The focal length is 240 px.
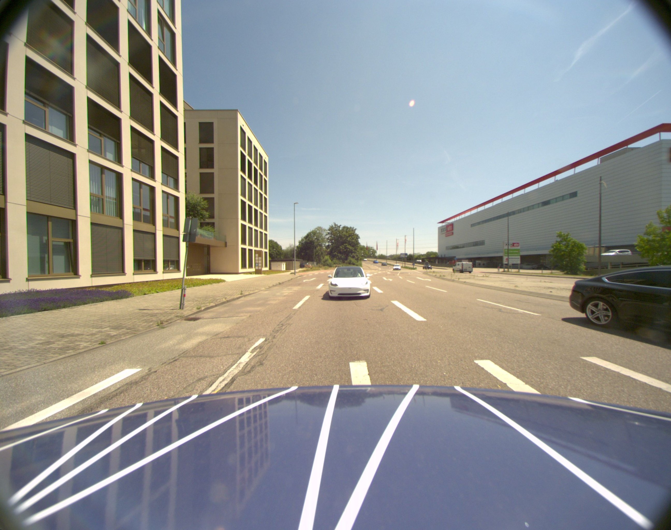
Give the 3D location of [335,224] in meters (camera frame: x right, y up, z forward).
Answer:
(-0.60, 14.49, 79.33)

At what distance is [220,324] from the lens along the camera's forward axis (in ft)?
24.0

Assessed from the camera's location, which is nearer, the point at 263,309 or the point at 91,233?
the point at 263,309

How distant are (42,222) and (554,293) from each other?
80.9 feet

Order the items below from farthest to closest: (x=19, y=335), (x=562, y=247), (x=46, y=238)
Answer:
(x=562, y=247), (x=46, y=238), (x=19, y=335)

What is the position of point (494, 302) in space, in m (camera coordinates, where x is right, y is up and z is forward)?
(6.44, -1.41, 9.66)

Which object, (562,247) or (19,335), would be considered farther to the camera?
(562,247)

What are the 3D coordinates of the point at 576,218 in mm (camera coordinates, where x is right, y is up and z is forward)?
(68077, 14039, 66960)

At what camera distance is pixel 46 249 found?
37.7 ft

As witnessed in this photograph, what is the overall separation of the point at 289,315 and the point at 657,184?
271 ft

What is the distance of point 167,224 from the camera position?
64.1ft

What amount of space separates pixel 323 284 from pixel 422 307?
11.8 metres

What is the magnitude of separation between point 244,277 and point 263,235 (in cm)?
1862

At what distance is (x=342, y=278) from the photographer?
12.7 metres

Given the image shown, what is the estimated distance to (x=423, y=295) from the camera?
39.2 ft

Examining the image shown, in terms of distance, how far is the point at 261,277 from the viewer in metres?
28.3

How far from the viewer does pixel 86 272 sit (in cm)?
1301

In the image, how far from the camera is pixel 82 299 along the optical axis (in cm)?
988

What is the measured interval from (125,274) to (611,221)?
92750 mm

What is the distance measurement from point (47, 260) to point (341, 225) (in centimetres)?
7111

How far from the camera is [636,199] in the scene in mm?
52947

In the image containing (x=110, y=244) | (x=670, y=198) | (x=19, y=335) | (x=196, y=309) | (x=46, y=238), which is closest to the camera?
(x=19, y=335)

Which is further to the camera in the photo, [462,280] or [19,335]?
[462,280]
